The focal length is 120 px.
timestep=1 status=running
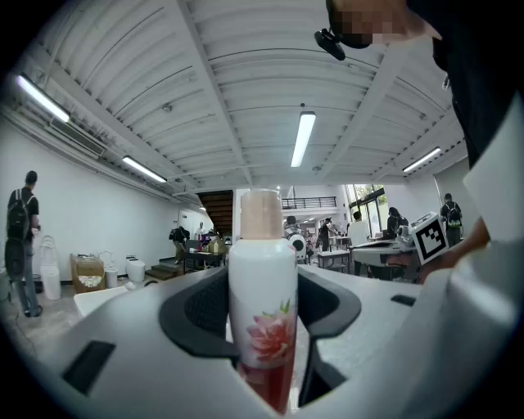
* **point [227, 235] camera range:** 4.53m
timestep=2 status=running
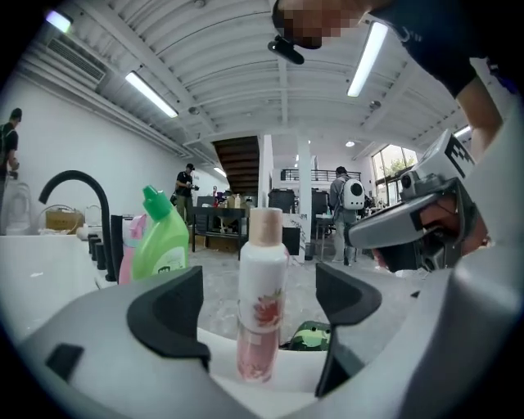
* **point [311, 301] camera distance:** 1.05m
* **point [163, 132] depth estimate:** 2.60m
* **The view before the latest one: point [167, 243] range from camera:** 4.14m
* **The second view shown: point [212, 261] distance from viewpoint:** 2.07m
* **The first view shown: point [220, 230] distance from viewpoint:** 5.66m
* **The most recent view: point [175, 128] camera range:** 2.61m
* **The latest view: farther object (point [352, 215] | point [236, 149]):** point [236, 149]
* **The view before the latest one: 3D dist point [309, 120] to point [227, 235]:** 4.34m
